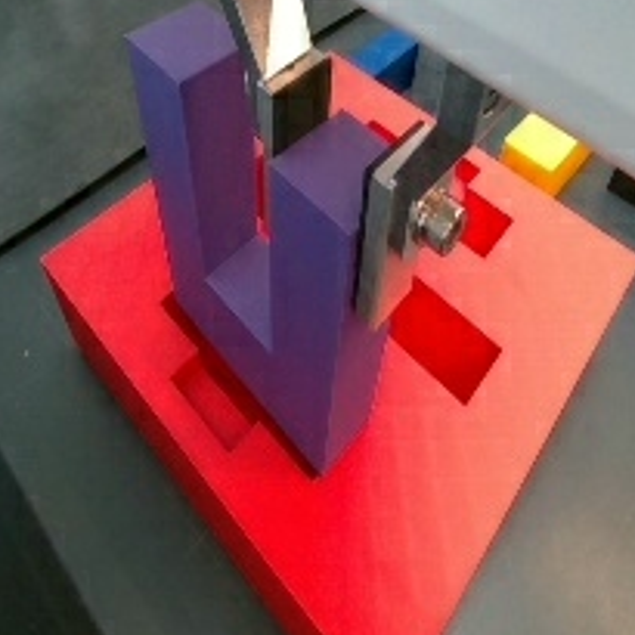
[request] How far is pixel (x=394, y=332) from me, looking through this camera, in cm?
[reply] 29.1
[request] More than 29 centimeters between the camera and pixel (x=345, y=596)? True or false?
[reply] false
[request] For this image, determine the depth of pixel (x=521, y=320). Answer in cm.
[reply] 24.3
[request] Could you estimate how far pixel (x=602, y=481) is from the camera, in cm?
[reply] 26.0
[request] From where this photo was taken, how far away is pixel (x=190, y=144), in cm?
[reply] 16.5
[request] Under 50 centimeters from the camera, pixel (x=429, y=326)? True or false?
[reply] true
